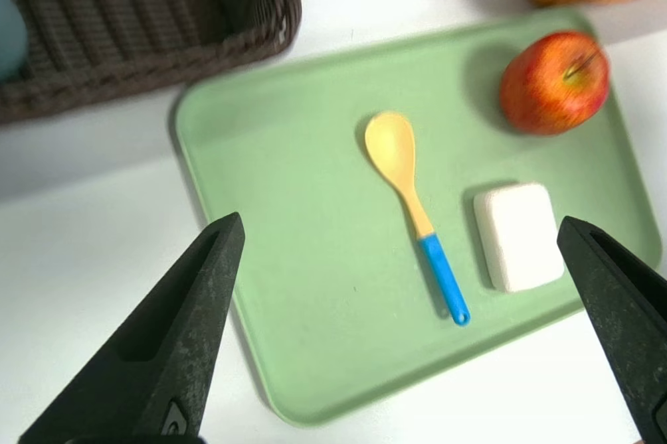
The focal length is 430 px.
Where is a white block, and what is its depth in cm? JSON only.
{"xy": [514, 214], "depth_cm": 35.0}
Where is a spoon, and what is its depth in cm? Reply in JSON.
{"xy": [390, 141], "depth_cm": 35.1}
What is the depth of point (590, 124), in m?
0.404
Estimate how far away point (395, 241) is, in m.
0.352
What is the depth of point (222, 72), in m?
0.241
